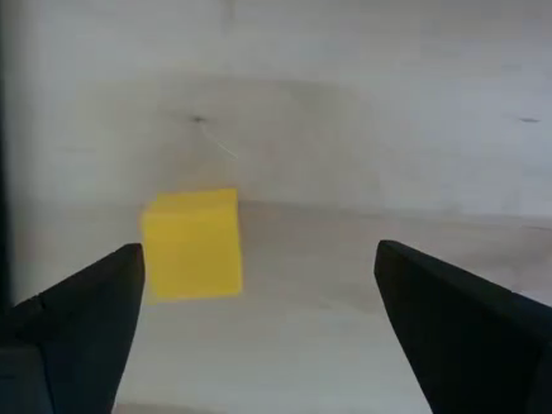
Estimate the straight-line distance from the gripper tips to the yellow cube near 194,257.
35mm
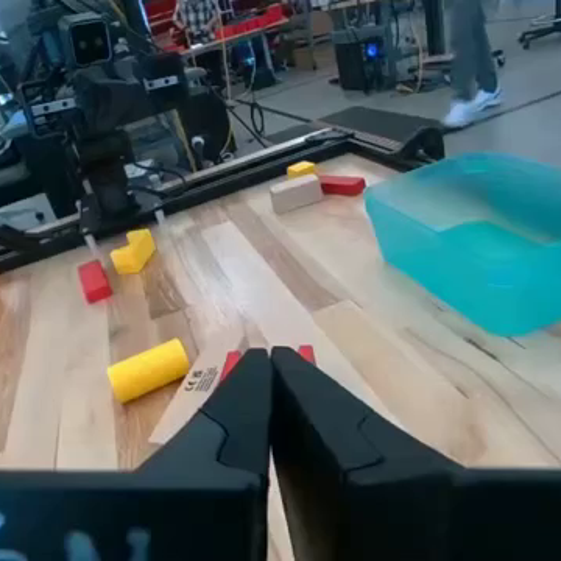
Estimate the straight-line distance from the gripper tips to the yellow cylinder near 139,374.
291mm
